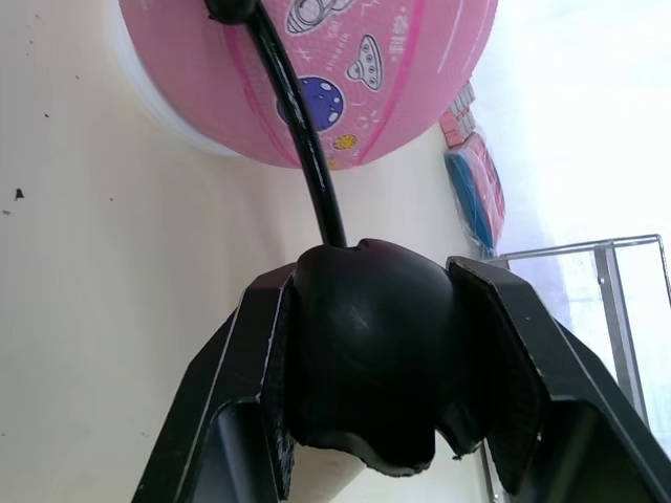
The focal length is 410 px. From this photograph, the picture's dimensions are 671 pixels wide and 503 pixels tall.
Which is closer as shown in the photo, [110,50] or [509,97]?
[110,50]

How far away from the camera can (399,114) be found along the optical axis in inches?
7.60

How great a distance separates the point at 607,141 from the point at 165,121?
671 mm

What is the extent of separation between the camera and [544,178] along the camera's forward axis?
67.3cm

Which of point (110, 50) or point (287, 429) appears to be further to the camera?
point (110, 50)

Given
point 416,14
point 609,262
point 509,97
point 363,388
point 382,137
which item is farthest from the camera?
point 509,97

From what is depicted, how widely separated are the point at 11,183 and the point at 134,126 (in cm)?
6.8

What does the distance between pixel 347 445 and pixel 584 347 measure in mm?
40

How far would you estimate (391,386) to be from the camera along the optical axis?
0.216 ft

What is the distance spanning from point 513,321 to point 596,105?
0.728 meters

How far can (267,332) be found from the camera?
0.215 ft

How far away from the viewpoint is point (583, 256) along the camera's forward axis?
52.5 cm

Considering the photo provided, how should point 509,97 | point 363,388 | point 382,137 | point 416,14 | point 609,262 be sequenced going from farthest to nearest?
point 509,97, point 609,262, point 382,137, point 416,14, point 363,388

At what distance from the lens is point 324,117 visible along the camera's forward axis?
0.176 m

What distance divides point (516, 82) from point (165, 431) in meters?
0.784

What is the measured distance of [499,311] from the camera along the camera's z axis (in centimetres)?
6.7

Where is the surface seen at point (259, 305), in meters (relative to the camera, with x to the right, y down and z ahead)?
(-0.013, 0.010, 0.071)

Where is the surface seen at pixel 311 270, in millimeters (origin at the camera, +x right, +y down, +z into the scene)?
(-5, 5, 80)

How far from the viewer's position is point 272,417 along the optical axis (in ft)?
0.201

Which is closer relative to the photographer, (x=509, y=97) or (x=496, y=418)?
(x=496, y=418)

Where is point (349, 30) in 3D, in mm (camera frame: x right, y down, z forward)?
(6, -82, 153)

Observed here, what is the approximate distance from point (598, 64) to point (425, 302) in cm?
74.7

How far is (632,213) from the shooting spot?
612 mm
